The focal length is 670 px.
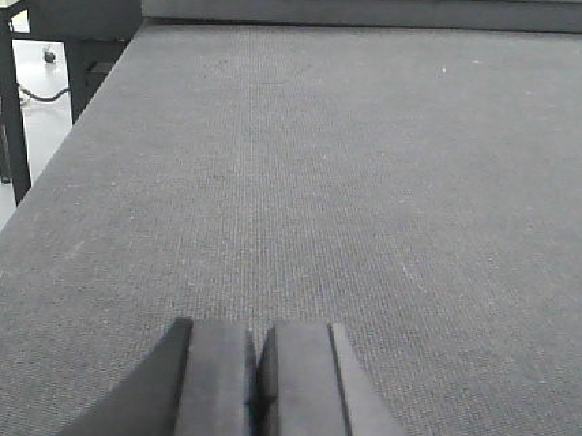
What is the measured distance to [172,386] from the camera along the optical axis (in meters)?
0.09

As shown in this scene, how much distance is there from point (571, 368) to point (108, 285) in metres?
0.23

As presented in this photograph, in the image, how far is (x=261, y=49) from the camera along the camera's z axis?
0.86 meters

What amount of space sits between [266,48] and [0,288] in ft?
1.93

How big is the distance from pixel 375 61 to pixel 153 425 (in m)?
0.79

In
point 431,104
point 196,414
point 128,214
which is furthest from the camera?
point 431,104

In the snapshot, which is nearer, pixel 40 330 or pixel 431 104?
pixel 40 330

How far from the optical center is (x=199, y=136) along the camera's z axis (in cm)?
57.8

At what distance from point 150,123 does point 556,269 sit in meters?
0.37

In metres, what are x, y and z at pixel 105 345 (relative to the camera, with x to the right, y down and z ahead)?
(-0.088, 0.061, 0.316)

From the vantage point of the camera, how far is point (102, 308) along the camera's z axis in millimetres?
341

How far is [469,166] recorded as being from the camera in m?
0.54

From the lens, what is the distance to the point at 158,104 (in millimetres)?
659

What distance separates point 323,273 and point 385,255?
0.171ft

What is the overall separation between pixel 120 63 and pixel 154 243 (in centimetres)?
50.7

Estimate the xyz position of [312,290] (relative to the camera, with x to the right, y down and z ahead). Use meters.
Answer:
(0.011, 0.037, 0.345)

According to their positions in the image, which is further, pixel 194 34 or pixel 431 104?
pixel 194 34

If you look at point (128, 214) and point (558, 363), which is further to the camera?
point (128, 214)

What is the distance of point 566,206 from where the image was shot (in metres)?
0.48

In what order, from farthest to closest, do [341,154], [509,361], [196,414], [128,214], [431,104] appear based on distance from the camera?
[431,104]
[341,154]
[128,214]
[509,361]
[196,414]

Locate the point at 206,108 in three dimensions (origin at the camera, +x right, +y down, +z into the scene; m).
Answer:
(-0.083, -0.108, 0.654)

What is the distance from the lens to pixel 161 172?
49.5 centimetres

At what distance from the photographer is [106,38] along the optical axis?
43.48 inches
